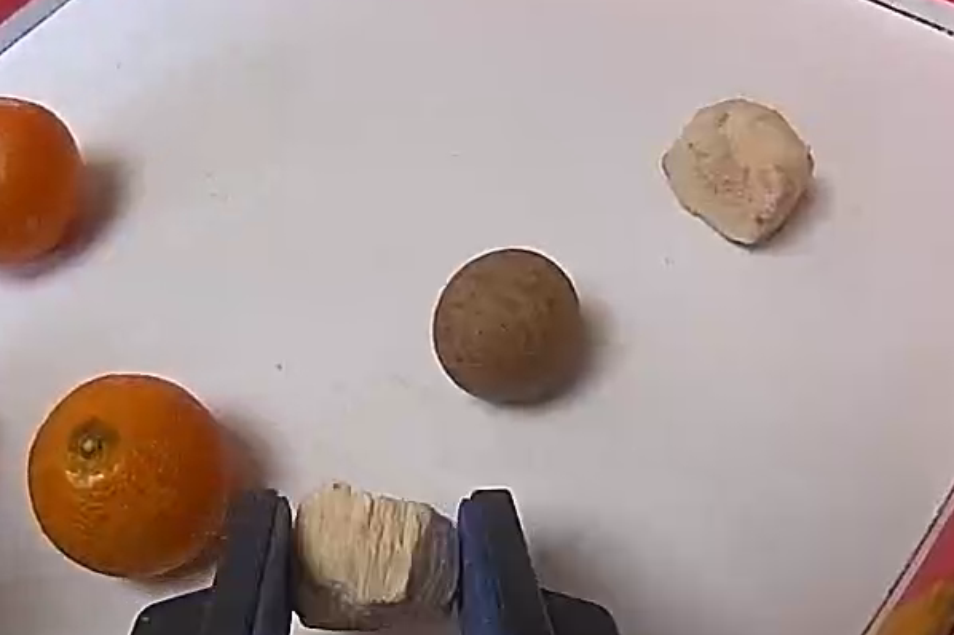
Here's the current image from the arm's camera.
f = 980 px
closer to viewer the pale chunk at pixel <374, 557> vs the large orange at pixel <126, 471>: the pale chunk
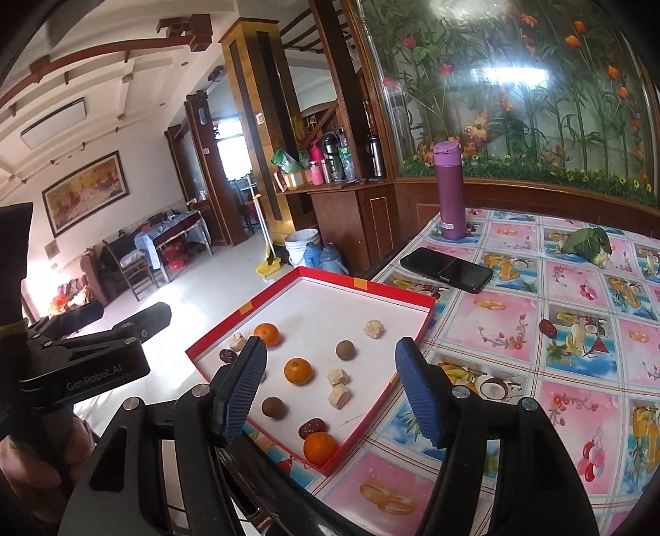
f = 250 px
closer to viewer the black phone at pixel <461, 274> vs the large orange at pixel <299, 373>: the large orange
